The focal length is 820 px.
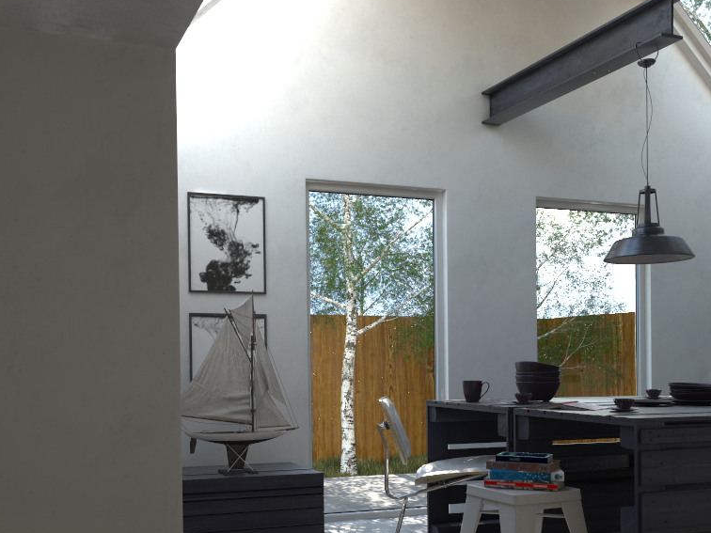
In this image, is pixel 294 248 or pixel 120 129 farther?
pixel 294 248

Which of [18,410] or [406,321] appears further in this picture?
[406,321]

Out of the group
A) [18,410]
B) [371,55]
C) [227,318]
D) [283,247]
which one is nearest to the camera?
[18,410]

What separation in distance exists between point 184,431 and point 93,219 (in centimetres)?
213

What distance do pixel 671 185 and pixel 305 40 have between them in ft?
9.61

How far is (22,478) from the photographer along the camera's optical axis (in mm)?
2635

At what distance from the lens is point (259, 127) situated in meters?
5.05

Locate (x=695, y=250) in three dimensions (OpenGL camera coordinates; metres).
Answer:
(2.51, 0.10, -6.35)

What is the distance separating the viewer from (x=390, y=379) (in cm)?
532

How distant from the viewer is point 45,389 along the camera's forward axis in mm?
2703

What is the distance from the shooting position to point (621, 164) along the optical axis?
20.2 feet

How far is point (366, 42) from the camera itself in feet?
17.7

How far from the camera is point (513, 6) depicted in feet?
19.3

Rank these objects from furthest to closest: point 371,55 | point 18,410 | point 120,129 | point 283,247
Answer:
1. point 371,55
2. point 283,247
3. point 120,129
4. point 18,410

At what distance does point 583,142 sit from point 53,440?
4479mm

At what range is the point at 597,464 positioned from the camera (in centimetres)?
478

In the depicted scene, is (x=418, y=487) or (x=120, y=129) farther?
(x=418, y=487)

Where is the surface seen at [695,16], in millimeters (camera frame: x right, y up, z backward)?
(2420, 1748, -6323)

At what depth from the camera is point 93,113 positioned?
114 inches

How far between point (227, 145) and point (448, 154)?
1491 mm

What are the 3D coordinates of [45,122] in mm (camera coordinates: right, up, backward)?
(-1049, 489, -2814)

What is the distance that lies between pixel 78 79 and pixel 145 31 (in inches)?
11.2

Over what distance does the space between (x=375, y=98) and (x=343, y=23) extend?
19.4 inches
